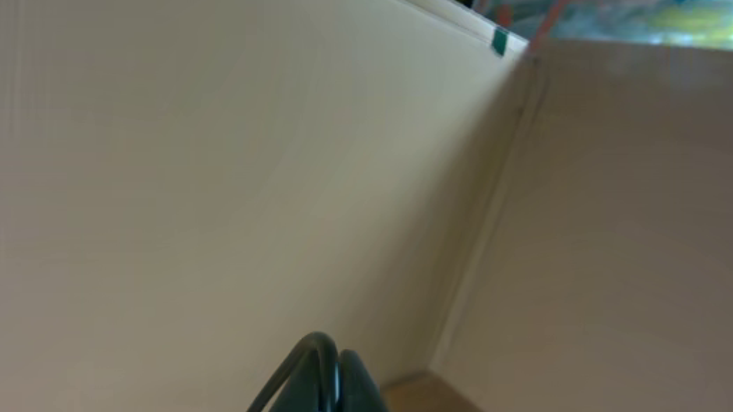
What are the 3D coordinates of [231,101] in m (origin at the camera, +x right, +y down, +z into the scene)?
(-0.163, -0.125, 0.534)

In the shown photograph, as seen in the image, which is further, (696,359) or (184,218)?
(696,359)

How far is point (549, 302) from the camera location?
918 mm

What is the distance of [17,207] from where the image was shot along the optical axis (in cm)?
41.6

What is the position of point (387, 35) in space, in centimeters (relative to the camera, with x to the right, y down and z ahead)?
(2.9, -24.8, 66.4)

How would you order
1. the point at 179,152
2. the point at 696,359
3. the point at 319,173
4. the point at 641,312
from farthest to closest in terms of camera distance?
the point at 641,312, the point at 696,359, the point at 319,173, the point at 179,152

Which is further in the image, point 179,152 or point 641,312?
point 641,312

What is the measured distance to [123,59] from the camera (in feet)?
1.44

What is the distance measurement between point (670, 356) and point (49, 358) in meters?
0.91

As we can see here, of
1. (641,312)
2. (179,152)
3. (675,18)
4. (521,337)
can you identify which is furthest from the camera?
(675,18)

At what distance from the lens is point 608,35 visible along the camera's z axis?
7.275 ft

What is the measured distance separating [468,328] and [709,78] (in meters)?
0.65

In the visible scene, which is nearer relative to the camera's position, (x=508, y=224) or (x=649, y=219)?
(x=649, y=219)

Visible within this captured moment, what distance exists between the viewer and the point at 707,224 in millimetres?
747

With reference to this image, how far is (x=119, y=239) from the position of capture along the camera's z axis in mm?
497

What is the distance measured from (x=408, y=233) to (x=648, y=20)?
191.4 centimetres

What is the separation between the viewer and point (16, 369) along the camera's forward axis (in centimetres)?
46.5

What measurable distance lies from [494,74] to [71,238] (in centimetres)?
75.0

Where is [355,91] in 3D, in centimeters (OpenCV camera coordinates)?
(-1.8, -16.6, 65.9)

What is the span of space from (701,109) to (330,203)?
0.61 meters

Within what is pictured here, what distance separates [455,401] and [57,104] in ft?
3.13

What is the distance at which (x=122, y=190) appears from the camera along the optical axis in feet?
1.58

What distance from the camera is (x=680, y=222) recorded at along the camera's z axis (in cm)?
77.2
